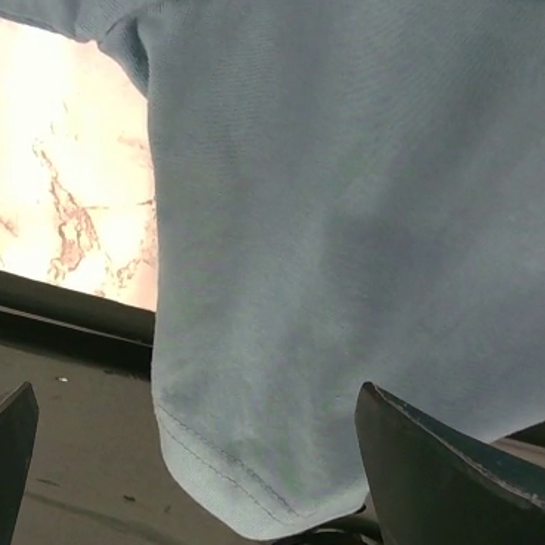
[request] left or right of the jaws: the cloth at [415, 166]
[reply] right
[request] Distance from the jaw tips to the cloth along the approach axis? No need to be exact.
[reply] 5 centimeters
